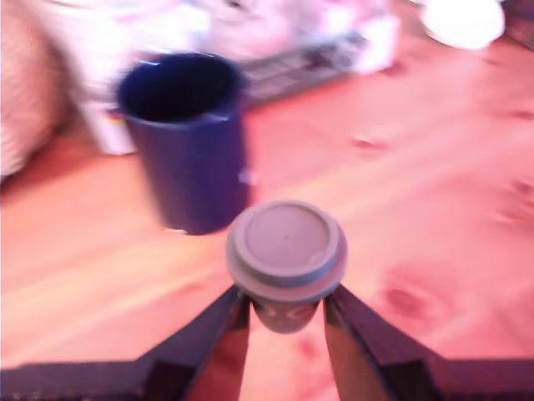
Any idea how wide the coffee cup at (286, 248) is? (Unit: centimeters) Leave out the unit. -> 3.4
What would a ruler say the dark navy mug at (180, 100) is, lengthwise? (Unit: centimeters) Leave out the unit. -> 12.0
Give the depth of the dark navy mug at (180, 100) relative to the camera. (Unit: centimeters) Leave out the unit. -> 27.2
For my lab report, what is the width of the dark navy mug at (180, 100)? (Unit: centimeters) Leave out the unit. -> 6.3
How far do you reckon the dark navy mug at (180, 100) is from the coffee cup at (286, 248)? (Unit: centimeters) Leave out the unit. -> 19.8
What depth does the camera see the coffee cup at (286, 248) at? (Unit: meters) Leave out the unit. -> 0.106
